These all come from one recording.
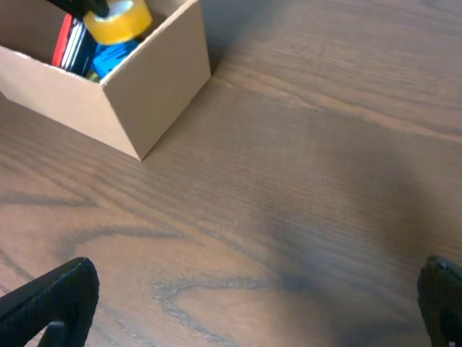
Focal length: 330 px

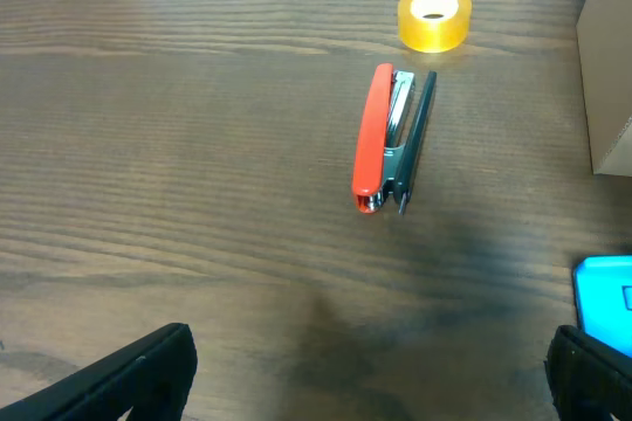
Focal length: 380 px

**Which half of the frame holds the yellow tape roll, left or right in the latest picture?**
right

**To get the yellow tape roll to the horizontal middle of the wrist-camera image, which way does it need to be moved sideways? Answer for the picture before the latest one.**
right

